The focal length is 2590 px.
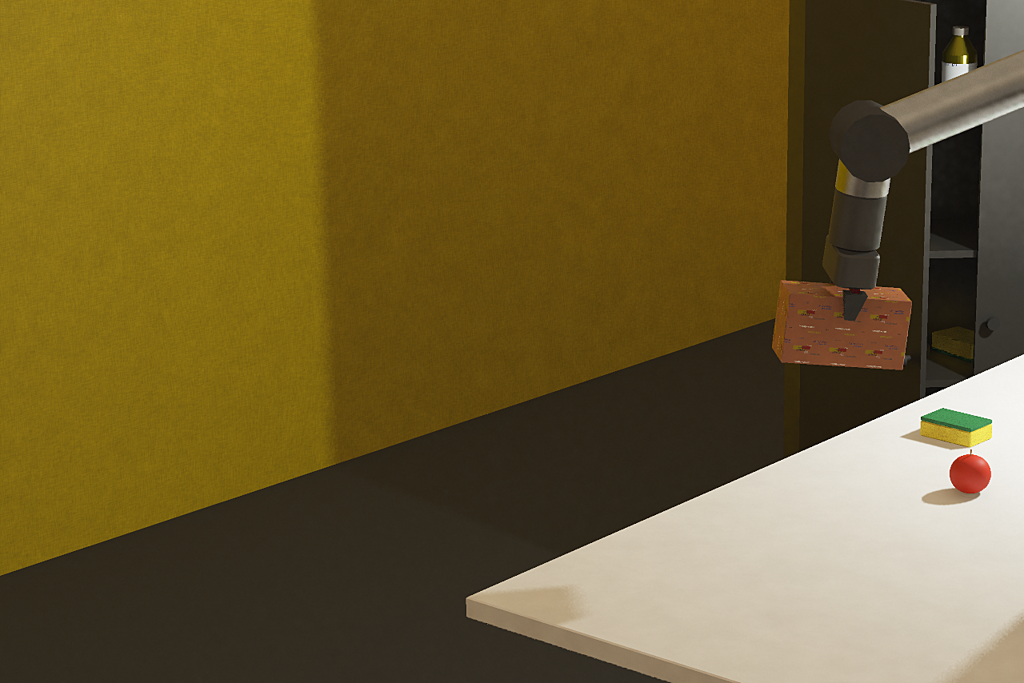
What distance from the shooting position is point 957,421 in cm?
401.2

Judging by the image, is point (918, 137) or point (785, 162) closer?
point (918, 137)

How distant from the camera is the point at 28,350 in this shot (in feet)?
18.05

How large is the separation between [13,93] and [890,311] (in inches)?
94.84

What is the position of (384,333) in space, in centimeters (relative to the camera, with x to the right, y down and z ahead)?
(-30.8, -1.8, 626.6)

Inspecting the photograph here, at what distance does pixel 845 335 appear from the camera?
3575 millimetres

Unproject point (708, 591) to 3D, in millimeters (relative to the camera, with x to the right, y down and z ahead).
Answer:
(261, 332, 3439)

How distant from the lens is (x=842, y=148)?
346.7cm

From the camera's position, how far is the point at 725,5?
6.98 meters

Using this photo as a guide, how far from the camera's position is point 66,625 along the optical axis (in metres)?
5.28

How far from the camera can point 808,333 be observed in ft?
11.71

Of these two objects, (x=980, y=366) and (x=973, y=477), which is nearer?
(x=973, y=477)

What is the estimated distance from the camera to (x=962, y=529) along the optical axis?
11.959 feet

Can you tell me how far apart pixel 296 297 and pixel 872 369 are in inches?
66.59

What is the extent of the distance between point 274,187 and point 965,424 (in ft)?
7.67

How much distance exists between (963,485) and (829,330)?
0.37 meters

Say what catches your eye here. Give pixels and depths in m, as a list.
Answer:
- sponge [956,427]: 3.996 m

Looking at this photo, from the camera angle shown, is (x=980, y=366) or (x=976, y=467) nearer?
(x=976, y=467)
